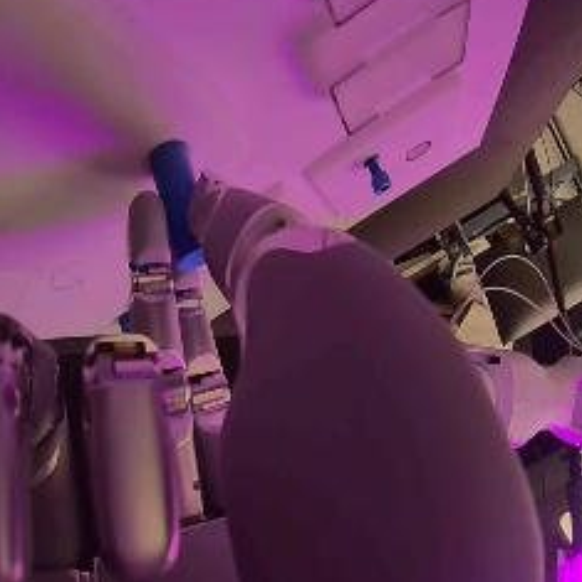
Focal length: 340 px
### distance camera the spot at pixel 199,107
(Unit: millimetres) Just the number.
128

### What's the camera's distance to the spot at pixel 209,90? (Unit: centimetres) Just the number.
12.3

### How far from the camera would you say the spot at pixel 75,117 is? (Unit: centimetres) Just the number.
9.7

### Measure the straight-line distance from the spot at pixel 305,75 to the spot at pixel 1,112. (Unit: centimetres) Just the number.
12.1

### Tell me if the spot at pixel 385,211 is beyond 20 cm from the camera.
Yes.

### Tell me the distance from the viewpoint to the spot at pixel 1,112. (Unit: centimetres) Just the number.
7.6

